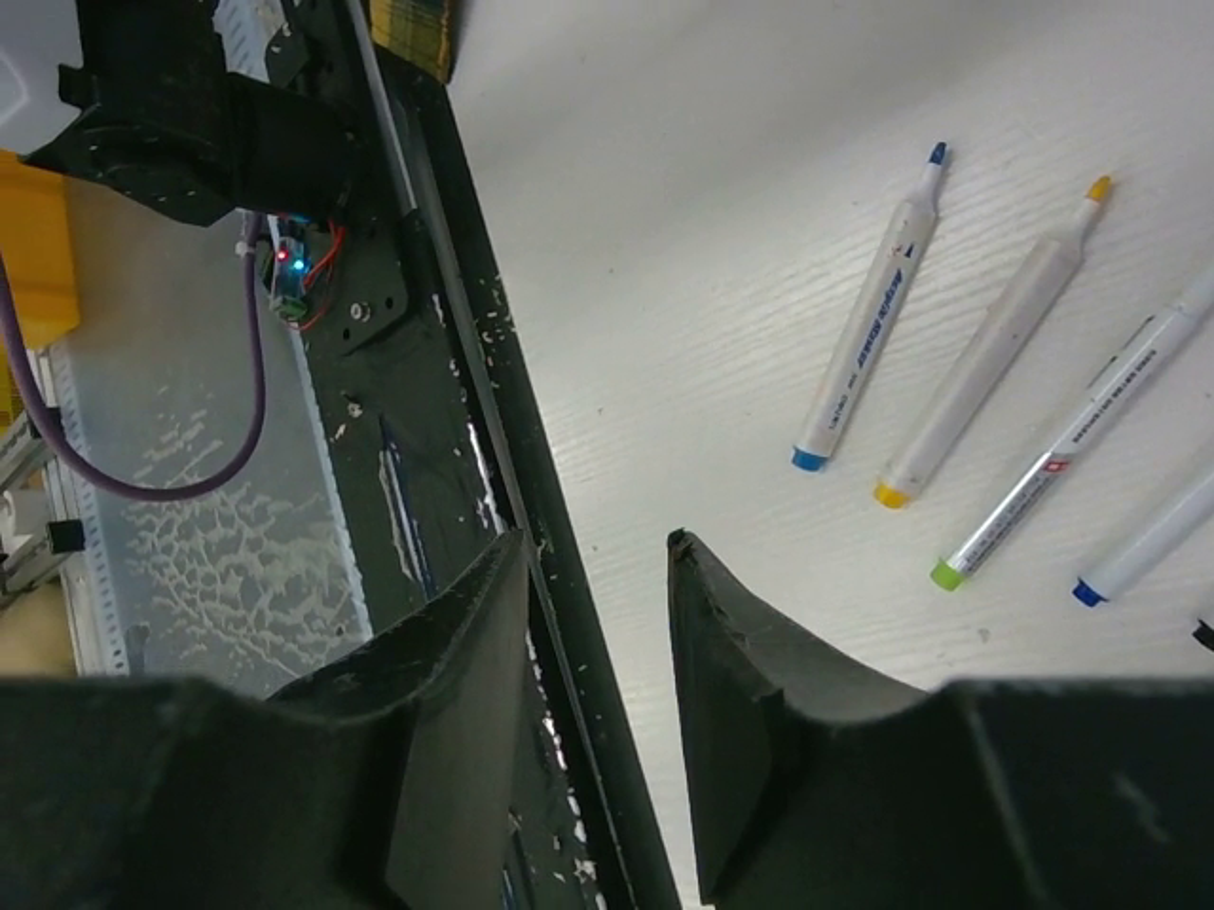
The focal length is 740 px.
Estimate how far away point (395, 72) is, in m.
0.382
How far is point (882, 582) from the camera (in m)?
0.250
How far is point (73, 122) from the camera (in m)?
0.281
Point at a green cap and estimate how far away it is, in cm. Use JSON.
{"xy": [945, 577], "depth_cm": 23.3}
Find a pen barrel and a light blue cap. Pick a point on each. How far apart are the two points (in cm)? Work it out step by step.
Pen barrel: at (1051, 264), depth ~ 21.3 cm
Light blue cap: at (810, 463), depth ~ 25.6 cm
Offset across the image ~ 8.3 cm
Depth offset = 25.6 - 21.3 = 4.3 cm
Straight-line distance = sqrt(offset across the image**2 + depth offset**2) = sqrt(8.3**2 + 4.3**2) = 9.3 cm
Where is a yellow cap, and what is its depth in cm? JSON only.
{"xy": [882, 493], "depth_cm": 24.1}
